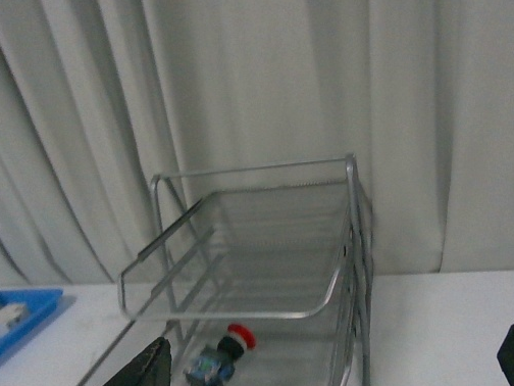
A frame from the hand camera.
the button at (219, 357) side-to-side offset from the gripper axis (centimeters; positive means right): -7.9
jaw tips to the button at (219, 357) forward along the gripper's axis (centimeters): 22.8
